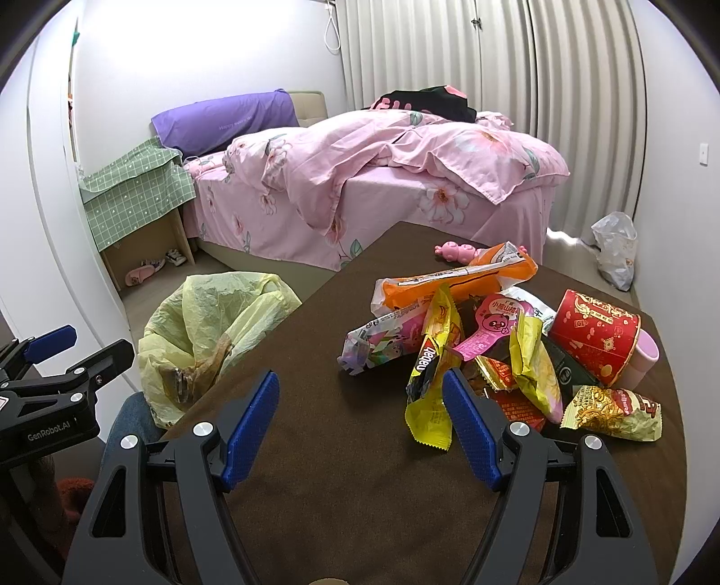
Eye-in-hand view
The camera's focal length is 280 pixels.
Quick one: depth of pixel (138,261)? -> 1.460 metres.
Quick one: depth of pixel (266,414)? -> 0.098 metres.
Quick one: depth of pixel (182,211)? -> 1.467 metres.
Quick one: depth of pixel (454,274)? -> 0.208 metres.
Quick one: depth of pixel (548,364)? -> 0.176 metres.
